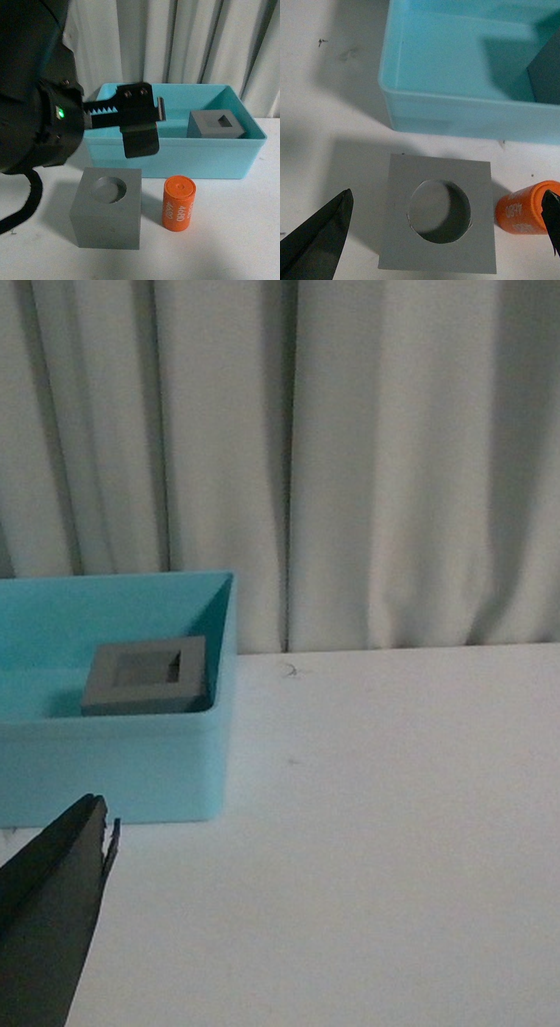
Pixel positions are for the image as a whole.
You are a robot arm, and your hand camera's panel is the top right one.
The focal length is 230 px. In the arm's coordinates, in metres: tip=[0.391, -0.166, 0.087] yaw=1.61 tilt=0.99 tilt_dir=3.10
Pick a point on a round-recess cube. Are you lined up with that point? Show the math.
Round-recess cube: at (404, 233)
Spot straight below the gripper: (415, 223)
Error right in the image ≈ -0.009 m
Error up in the image ≈ -0.009 m
Image right, in the arm's axes = (cos(yaw), sin(yaw)) = (cos(1.61), sin(1.61)) = (-0.039, 0.999)
Image up, in the arm's axes = (-sin(yaw), cos(yaw)) = (-0.999, -0.039)
Move = error right · image right + error up · image up = -0.009 · (-0.039, 0.999) + (-0.009) · (-0.999, -0.039) = (0.009, -0.009) m
Target = tip + move = (0.391, -0.166) + (0.009, -0.009) = (0.400, -0.175) m
Distance to move = √(0.009² + (-0.009)²) = 0.013 m
Lined up (within 0.02 m)? 0.013 < 0.02, so yes
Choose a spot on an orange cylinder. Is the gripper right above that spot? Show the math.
Orange cylinder: at (524, 211)
Spot straight below the gripper: (415, 223)
Error right in the image ≈ 0.097 m
Error up in the image ≈ 0.012 m
Image right, in the arm's axes = (cos(yaw), sin(yaw)) = (cos(1.61), sin(1.61)) = (-0.039, 0.999)
Image up, in the arm's axes = (-sin(yaw), cos(yaw)) = (-0.999, -0.039)
Move = error right · image right + error up · image up = 0.097 · (-0.039, 0.999) + 0.012 · (-0.999, -0.039) = (-0.016, 0.096) m
Target = tip + move = (0.391, -0.166) + (-0.016, 0.096) = (0.375, -0.070) m
Distance to move = √((-0.016)² + 0.096²) = 0.097 m
Lined up (within 0.02 m)? 0.097 ≥ 0.02, so no
